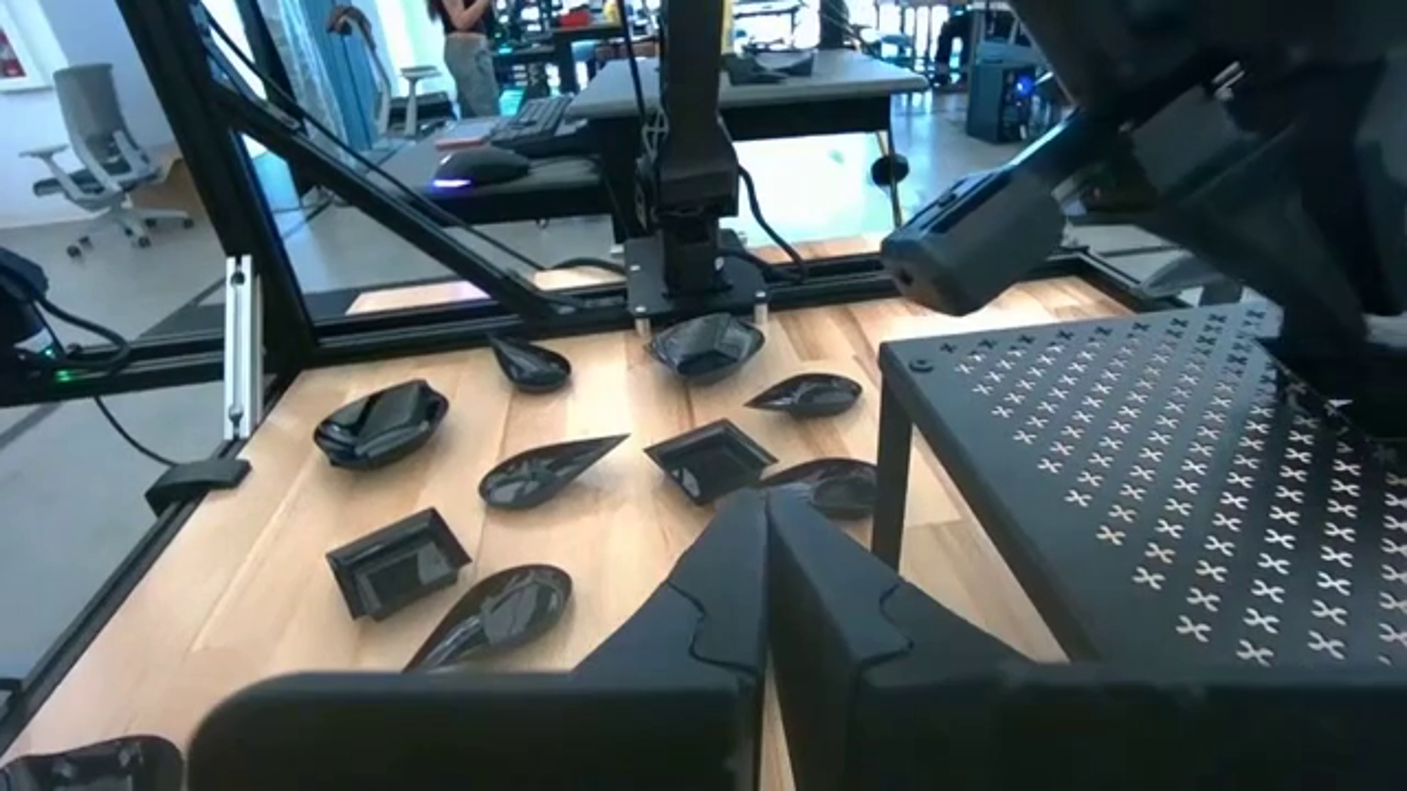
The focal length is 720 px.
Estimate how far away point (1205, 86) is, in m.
0.170
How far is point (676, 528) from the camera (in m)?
0.408
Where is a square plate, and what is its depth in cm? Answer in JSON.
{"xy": [715, 460], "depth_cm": 44.6}
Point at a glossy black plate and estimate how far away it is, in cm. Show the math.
Position in the image: (511, 607)
Edges: (431, 634), (570, 588)
Span in the image = sqrt((570 - 431)^2 + (634 - 588)^2) = 146 px
True span: about 6.9 cm
Depth = focal length * true span / span in the image = 720 * 6.9 / 146 = 34.0 cm
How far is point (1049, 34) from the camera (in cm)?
17.8
